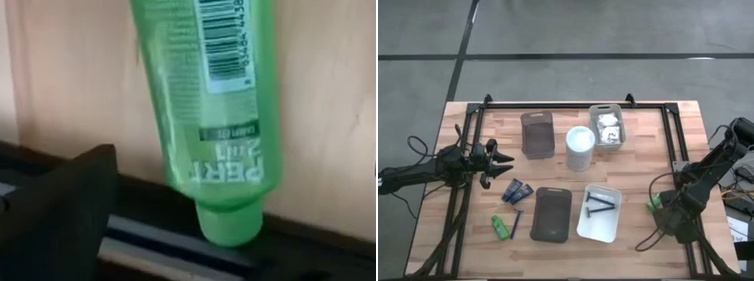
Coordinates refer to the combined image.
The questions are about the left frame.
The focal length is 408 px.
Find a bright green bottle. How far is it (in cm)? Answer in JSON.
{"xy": [200, 61], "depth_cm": 10.3}
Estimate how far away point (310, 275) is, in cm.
14.0
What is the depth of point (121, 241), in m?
0.155
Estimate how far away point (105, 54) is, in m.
0.138
